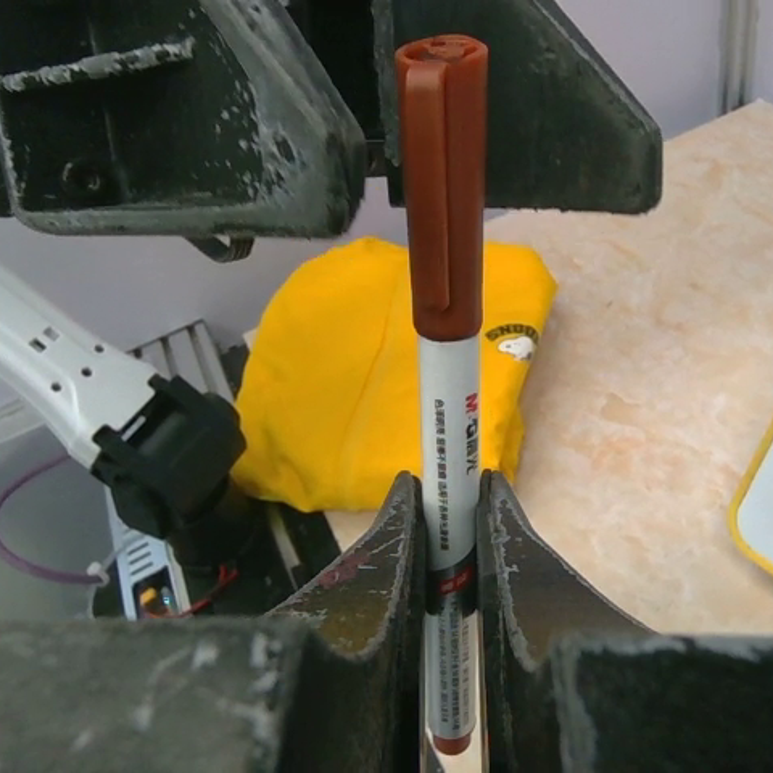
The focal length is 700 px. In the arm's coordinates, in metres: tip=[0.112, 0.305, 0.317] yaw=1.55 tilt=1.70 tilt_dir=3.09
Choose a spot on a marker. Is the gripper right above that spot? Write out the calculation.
Marker: pixel (442, 63)
Spot straight below the gripper: below the image
Offset right in the image ≈ 0.014 m
Offset up in the image ≈ -0.008 m, ignoring height (the point only appears above the landing spot because of the viewpoint)
Image right, in the arm's axes = (cos(yaw), sin(yaw)) = (cos(1.55), sin(1.55)) = (0.021, 1.000)
Image up, in the arm's axes = (-sin(yaw), cos(yaw)) = (-1.000, 0.021)
Move = offset right × image right + offset up × image up = 0.014 × (0.021, 1.000) + (-0.008) × (-1.000, 0.021) = (0.008, 0.014) m
Target = tip + move = (0.112, 0.305) + (0.008, 0.014) = (0.120, 0.319) m
Distance to move = √(0.008² + 0.014²) = 0.016 m
Lined up (within 0.02 m)? 0.016 < 0.02, so yes
